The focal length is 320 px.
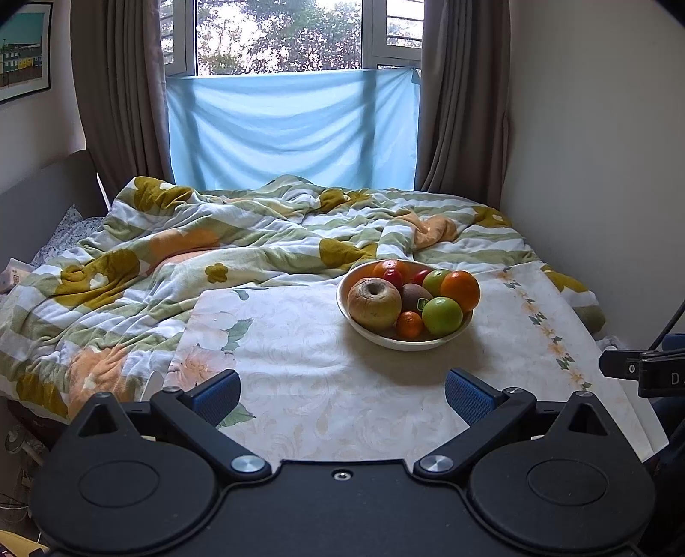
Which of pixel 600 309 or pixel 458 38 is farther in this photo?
pixel 458 38

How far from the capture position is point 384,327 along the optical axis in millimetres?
405

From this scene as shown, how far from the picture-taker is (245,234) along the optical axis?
100.7 centimetres

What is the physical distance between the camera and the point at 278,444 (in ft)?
1.008

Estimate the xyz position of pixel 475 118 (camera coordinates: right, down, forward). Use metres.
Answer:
(0.648, -0.878, 1.277)

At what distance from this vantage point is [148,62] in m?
0.928

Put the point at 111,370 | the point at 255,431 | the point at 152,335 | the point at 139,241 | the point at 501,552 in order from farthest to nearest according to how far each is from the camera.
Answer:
the point at 139,241, the point at 152,335, the point at 111,370, the point at 255,431, the point at 501,552

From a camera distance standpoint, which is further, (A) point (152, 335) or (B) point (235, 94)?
(B) point (235, 94)

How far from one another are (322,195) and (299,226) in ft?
1.107

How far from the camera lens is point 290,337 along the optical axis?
1.422 ft

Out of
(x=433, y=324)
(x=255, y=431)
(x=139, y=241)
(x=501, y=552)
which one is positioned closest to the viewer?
(x=501, y=552)

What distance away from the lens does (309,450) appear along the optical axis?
30.4cm

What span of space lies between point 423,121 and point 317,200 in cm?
67.7

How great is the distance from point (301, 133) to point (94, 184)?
1.132 metres

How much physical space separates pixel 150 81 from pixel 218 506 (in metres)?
1.629

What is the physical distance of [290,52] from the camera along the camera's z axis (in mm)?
1209

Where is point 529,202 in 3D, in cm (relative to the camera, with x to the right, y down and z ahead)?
(82.7, -43.0, 119.0)

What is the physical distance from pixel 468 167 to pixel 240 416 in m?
1.572

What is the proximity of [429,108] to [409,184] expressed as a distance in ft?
1.591

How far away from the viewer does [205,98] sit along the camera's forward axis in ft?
4.178

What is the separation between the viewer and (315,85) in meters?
1.308

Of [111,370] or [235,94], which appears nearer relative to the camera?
[111,370]

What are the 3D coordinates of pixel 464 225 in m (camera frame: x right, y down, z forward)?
(0.464, -0.281, 1.126)
